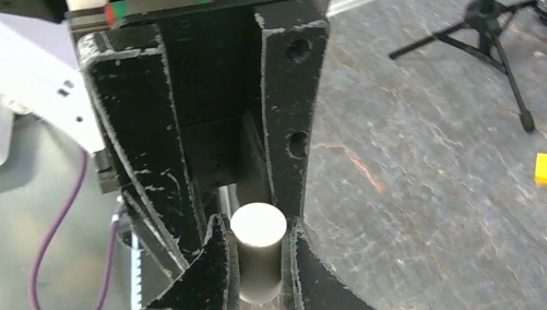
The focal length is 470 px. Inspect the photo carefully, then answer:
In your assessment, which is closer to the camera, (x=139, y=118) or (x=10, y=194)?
(x=139, y=118)

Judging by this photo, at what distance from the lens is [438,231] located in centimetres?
45.7

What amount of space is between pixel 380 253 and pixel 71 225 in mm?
396

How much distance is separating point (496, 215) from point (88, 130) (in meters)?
0.389

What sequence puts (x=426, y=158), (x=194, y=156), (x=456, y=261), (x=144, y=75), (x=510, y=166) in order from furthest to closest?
1. (x=426, y=158)
2. (x=510, y=166)
3. (x=456, y=261)
4. (x=194, y=156)
5. (x=144, y=75)

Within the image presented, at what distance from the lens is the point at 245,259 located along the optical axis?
4.09 inches

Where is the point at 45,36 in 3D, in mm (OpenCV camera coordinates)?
(-217, -113, 450)

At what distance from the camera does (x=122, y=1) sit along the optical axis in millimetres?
131

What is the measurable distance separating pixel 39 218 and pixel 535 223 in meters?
0.594

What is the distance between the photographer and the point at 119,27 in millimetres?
126

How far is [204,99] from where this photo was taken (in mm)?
161

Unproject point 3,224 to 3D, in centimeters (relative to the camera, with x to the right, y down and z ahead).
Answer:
(-37.6, 9.7, 64.8)

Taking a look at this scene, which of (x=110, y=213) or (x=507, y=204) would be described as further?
(x=110, y=213)

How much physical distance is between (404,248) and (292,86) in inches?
13.97

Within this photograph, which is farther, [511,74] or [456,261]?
[511,74]

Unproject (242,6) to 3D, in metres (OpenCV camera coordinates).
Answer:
(-0.009, -0.042, 0.135)

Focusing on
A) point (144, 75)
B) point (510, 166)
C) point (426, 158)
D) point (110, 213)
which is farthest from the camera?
point (110, 213)

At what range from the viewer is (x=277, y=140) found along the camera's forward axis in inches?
6.02

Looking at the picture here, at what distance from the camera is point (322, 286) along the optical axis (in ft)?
0.291

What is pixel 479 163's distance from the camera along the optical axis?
1.582 ft

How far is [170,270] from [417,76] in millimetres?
455

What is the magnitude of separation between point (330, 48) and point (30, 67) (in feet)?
1.217

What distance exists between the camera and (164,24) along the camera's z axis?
131mm
